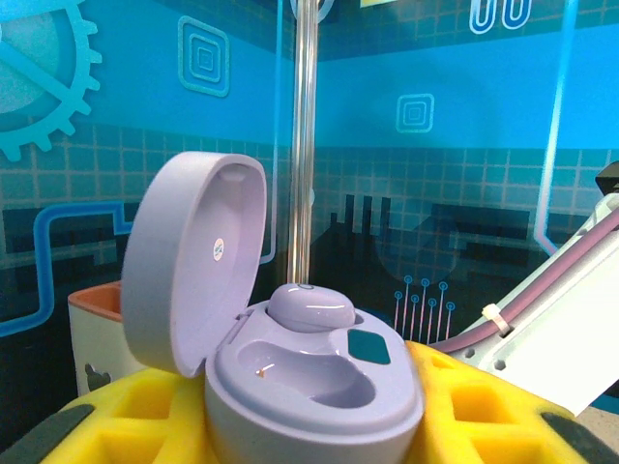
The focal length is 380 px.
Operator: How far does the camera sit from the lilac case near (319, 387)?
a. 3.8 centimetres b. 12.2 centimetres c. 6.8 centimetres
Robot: c. 6.8 centimetres
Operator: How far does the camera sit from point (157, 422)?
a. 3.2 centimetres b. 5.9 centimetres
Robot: b. 5.9 centimetres
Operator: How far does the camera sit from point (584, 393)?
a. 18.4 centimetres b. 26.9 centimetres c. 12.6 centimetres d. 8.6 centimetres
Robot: a. 18.4 centimetres
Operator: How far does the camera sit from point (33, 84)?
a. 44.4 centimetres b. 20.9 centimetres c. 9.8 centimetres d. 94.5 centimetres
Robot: a. 44.4 centimetres
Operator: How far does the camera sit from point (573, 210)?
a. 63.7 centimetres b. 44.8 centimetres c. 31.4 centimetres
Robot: a. 63.7 centimetres
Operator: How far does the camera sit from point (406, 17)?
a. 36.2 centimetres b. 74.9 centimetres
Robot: b. 74.9 centimetres
